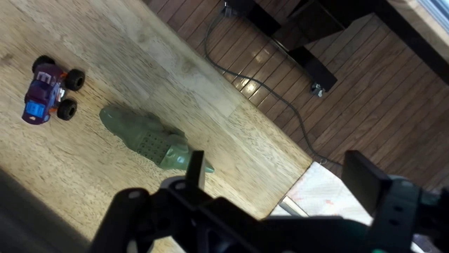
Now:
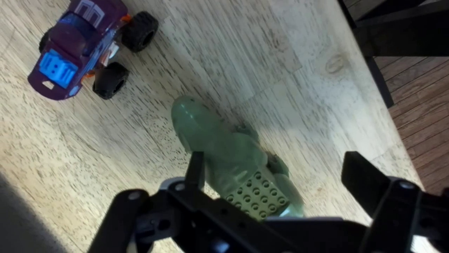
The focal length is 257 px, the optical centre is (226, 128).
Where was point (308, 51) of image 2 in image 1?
[169, 64]
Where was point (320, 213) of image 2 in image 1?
[214, 155]
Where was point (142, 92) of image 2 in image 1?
[87, 112]
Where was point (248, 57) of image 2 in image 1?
[139, 76]
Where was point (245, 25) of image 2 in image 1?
[131, 61]
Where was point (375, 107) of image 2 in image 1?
[220, 83]
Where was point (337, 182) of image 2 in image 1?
[216, 133]
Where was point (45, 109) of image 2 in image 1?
[36, 137]
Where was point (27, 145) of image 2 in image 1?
[31, 162]
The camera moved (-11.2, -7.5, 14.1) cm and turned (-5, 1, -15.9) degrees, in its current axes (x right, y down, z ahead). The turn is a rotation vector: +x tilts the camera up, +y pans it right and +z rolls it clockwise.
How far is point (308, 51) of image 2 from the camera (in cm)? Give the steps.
Match in image 1: (169, 64)
Lens distortion: small
Without the rotation = (169, 64) rotated by (5, -1, 15.9) degrees = (186, 25)
Parallax in x = 186 - 308 = -122 px
Pixels from centre = 186 - 226 = -40 px
Depth = (focal length × move right - pixels from centre × move ahead) / parallax = (257 × (-11.2) - (-40) × 14.1) / (-122) = (-2878.4 - (-564)) / (-122) = -2314.4 / (-122) = 19.0 cm
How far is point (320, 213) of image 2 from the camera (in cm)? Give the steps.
Match in image 1: (214, 155)
Lens distortion: small
Without the rotation = (214, 155) rotated by (5, -1, 15.9) degrees = (206, 128)
Parallax in x = 206 - 320 = -114 px
Pixels from centre = 206 - 226 = -20 px
Depth = (focal length × move right - pixels from centre × move ahead) / parallax = (257 × (-11.2) - (-20) × 14.1) / (-114) = (-2878.4 - (-282)) / (-114) = -2596.4 / (-114) = 22.8 cm
